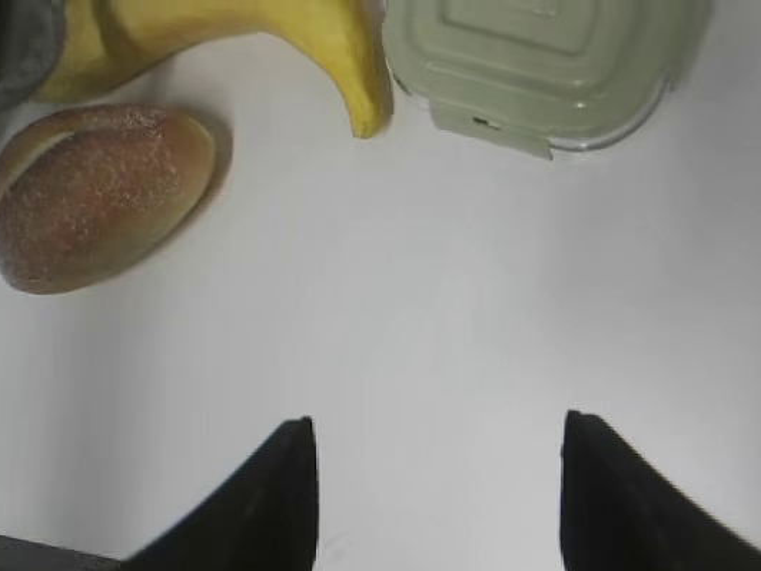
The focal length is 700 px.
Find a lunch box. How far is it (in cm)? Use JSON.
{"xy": [548, 63], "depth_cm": 23.2}
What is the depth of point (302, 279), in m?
0.323
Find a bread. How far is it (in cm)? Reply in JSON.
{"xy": [97, 192], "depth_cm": 28.8}
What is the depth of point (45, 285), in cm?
31.6
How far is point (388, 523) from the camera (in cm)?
30.5
